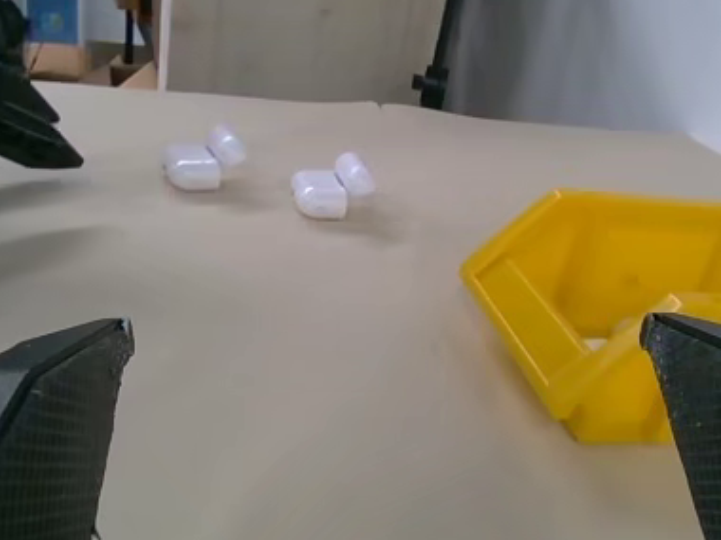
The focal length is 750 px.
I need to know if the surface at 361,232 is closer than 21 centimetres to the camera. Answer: no
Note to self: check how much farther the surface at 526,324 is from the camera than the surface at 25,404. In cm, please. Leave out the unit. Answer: 28.2
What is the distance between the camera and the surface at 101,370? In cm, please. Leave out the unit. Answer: 9.1
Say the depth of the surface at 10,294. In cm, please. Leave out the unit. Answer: 36.7
